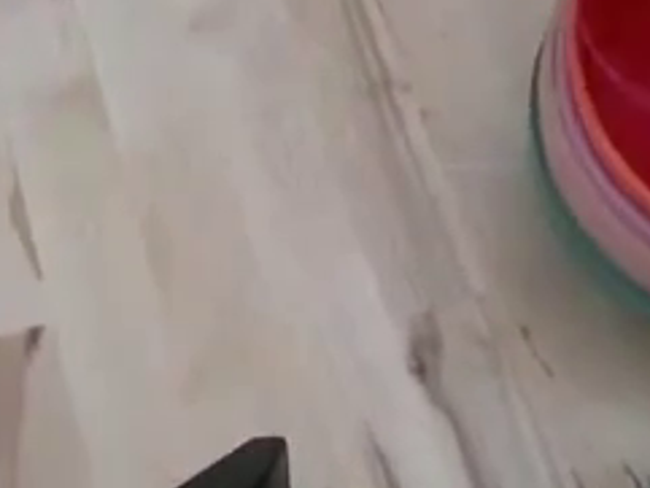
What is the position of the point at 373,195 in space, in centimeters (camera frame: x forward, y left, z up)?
(38.8, -2.2, 2.1)

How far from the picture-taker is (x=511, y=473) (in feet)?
1.12

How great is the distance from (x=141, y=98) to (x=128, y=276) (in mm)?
84

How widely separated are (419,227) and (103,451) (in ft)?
0.53

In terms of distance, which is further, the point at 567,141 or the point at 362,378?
the point at 362,378

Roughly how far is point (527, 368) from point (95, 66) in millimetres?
235

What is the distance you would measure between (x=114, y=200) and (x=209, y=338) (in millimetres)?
75

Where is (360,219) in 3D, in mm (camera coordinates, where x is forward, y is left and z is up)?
(384, -16, 10)

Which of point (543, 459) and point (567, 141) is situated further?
point (543, 459)

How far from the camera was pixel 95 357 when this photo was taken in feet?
1.21

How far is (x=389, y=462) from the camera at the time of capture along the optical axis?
34.6 cm

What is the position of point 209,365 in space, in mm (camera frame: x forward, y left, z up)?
(364, 47, -50)

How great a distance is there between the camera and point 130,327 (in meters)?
0.37

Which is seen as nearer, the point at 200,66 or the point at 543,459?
the point at 543,459

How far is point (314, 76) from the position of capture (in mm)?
410

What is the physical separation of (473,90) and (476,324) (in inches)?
4.37

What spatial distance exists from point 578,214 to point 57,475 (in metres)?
0.22

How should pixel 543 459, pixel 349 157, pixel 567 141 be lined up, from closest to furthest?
pixel 567 141 → pixel 543 459 → pixel 349 157

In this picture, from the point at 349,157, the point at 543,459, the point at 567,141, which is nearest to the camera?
the point at 567,141

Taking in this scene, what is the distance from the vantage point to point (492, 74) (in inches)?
16.05

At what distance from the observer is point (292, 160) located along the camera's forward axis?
0.40 m

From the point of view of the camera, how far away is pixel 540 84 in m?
0.31

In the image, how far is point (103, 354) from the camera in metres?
0.37
